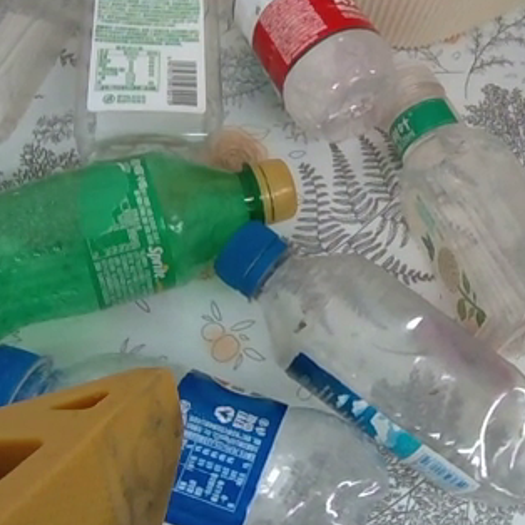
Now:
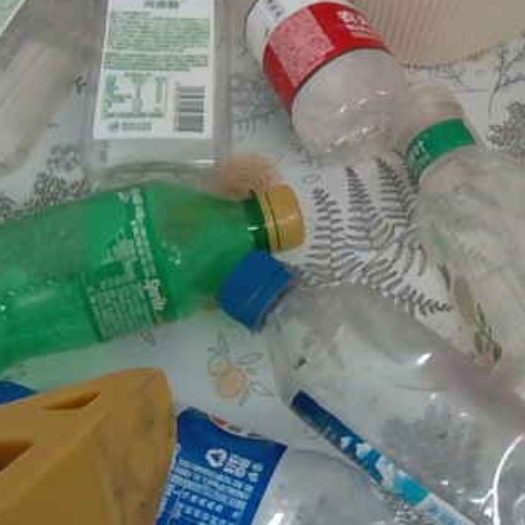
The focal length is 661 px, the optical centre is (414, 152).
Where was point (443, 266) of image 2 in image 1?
[427, 238]
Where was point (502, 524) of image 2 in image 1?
[488, 471]
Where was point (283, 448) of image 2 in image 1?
[284, 406]
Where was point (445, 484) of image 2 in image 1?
[436, 436]
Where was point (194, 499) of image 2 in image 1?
[206, 452]
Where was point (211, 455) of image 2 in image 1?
[220, 412]
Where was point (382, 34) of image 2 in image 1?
[367, 15]
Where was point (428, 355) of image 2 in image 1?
[419, 319]
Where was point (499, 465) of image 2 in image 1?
[485, 418]
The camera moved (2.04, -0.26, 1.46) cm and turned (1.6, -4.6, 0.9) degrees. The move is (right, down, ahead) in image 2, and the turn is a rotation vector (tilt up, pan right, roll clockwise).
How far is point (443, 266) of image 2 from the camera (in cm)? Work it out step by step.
Same point in image 1: (427, 238)
Lens distortion: small
Corrected for the turn = (427, 238) rotated by (-1.6, 4.6, -0.9) degrees = (482, 257)
Parallax in x = 482 - 443 = 39 px
Pixels from centre = 482 - 414 = 68 px
Depth = (focal length × move right - pixels from centre × move ahead) / parallax = (661 × 2.04 - 68 × 1.46) / 39 = (1348.44 - 99.28) / 39 = 1249.16 / 39 = 32.0 cm
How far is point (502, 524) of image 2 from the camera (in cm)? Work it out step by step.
Same point in image 1: (488, 471)
Lens distortion: small
Corrected for the turn = (488, 471) rotated by (-1.6, 4.6, -0.9) degrees = (549, 497)
Parallax in x = 549 - 502 = 47 px
Pixels from centre = 549 - 414 = 135 px
Depth = (focal length × move right - pixels from centre × move ahead) / parallax = (661 × 2.04 - 135 × 1.46) / 47 = (1348.44 - 197.1) / 47 = 1151.34 / 47 = 24.5 cm
